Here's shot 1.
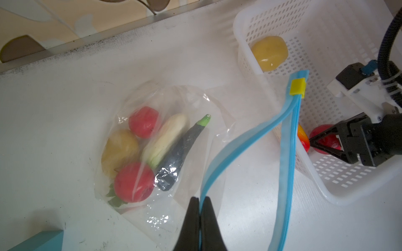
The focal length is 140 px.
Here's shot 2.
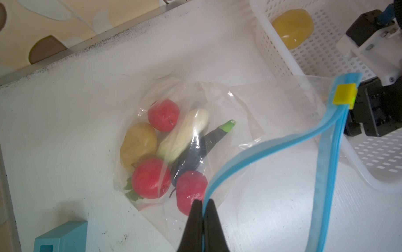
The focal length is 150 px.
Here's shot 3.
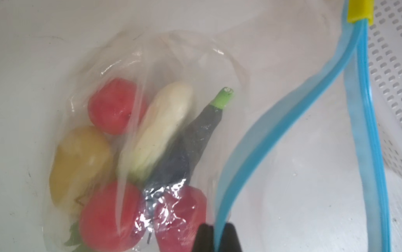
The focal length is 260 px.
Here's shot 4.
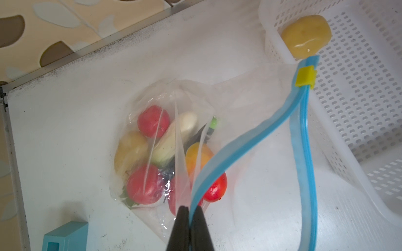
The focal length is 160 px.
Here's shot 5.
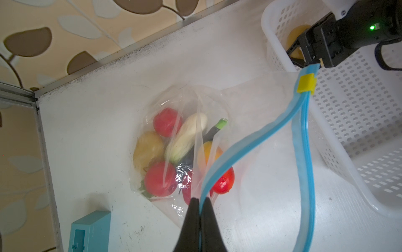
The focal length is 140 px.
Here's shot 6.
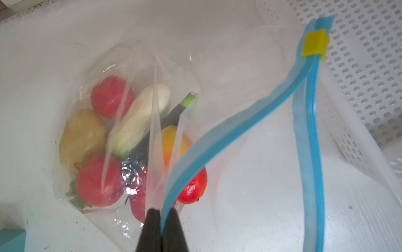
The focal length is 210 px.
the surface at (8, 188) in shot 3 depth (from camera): 34 cm.
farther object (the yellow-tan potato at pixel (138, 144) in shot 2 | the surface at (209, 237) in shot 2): The yellow-tan potato at pixel (138, 144) in shot 2.
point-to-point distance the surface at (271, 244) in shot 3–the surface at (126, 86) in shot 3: 24 cm.
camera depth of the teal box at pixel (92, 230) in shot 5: 28 cm.
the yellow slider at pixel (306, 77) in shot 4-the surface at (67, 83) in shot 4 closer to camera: The yellow slider at pixel (306, 77) in shot 4.
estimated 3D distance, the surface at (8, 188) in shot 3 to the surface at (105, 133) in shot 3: 15 cm.
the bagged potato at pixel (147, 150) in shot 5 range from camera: 29 cm.
